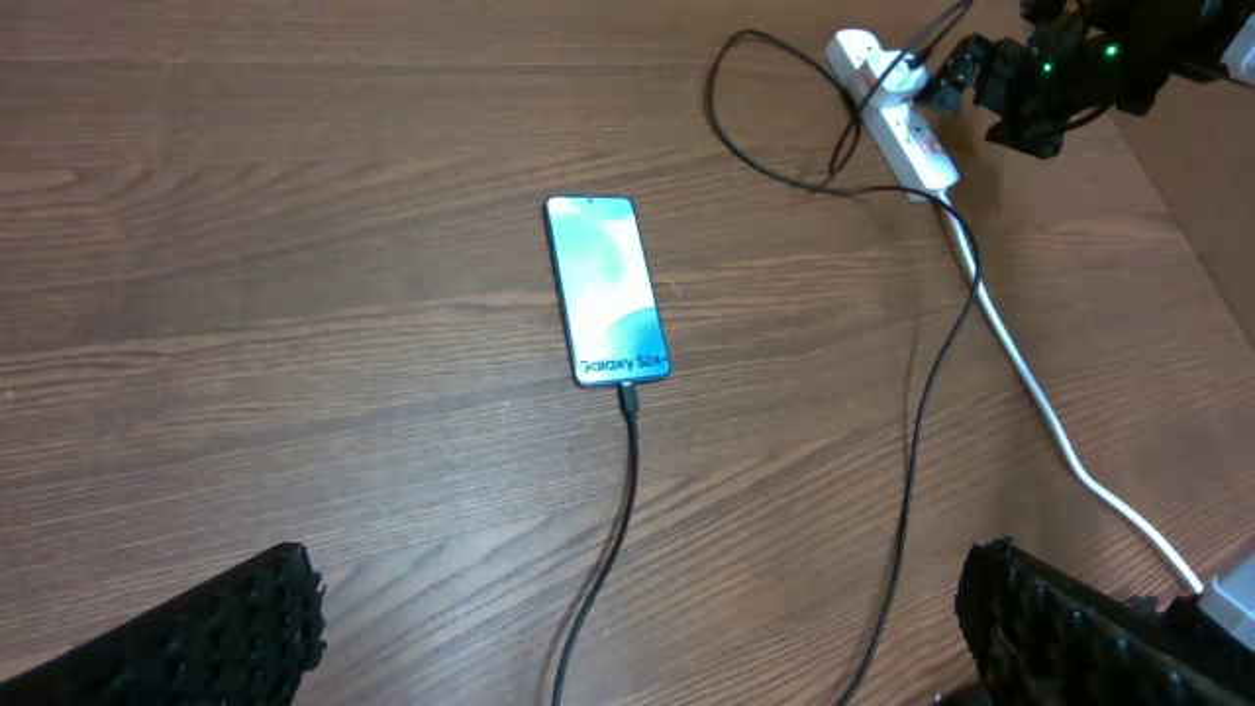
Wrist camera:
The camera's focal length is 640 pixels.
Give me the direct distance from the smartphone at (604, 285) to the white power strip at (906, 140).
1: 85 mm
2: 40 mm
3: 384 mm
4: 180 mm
3

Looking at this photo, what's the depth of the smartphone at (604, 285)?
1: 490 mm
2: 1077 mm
1

